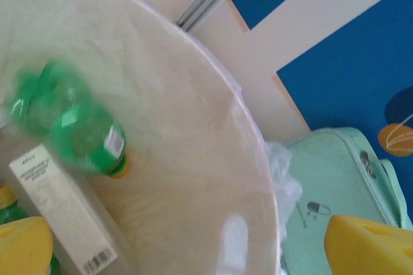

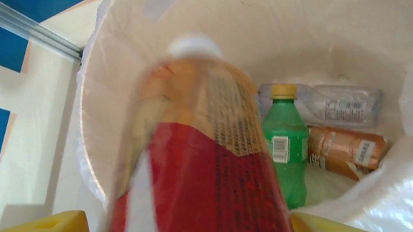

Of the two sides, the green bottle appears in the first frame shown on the left.
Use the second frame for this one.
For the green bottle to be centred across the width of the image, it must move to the left.
